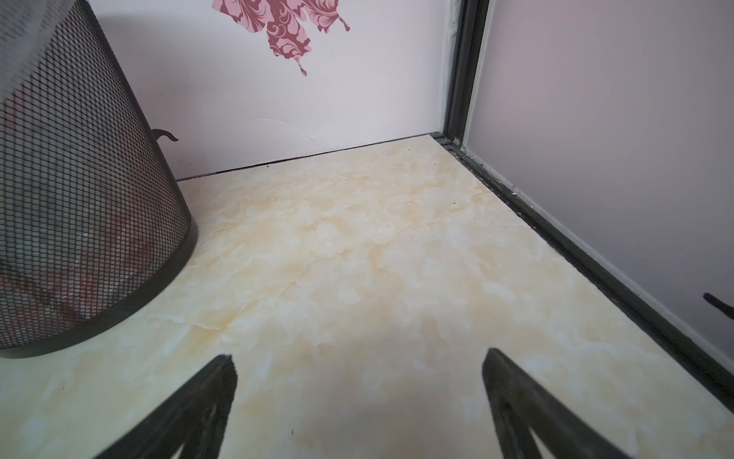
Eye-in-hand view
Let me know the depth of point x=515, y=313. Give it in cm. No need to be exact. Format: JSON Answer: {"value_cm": 21}
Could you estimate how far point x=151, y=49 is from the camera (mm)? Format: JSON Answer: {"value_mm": 357}
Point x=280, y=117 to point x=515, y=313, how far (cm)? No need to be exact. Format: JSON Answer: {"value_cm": 42}
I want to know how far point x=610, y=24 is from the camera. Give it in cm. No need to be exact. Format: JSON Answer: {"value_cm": 25}
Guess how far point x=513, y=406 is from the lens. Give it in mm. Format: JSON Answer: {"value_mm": 82}
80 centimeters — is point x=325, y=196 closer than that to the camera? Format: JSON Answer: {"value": true}
